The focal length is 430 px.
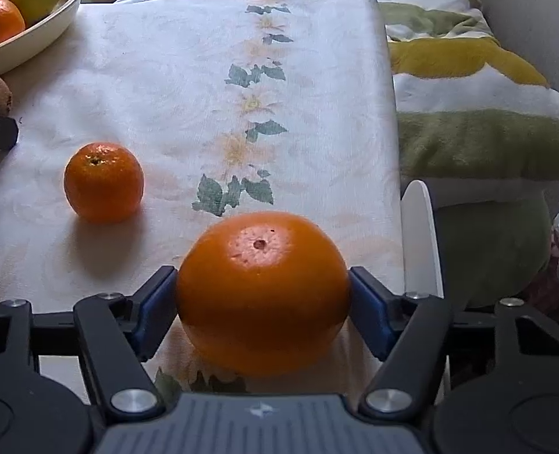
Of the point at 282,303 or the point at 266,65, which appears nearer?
the point at 282,303

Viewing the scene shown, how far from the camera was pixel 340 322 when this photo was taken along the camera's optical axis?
4.90 inches

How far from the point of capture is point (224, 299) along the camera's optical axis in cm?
11.3

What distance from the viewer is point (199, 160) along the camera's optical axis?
21.0 centimetres

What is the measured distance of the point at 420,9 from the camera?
664mm

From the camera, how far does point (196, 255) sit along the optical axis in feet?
0.409

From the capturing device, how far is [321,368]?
0.476 ft

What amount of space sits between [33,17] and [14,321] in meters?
0.281

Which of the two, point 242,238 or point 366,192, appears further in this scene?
point 366,192

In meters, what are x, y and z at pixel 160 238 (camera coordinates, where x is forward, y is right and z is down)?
(0.182, -0.051, 0.006)

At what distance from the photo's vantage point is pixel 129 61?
0.257 meters

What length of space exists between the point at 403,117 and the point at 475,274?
22.8cm

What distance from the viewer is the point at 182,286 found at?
0.402ft

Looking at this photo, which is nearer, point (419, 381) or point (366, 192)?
point (419, 381)

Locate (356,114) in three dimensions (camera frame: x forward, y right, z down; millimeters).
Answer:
(225, 42, -60)

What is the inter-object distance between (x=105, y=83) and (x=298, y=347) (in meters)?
0.207

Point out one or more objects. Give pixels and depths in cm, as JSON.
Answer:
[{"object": "large orange", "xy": [262, 280], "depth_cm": 11.3}]

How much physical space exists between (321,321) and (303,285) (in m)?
0.012
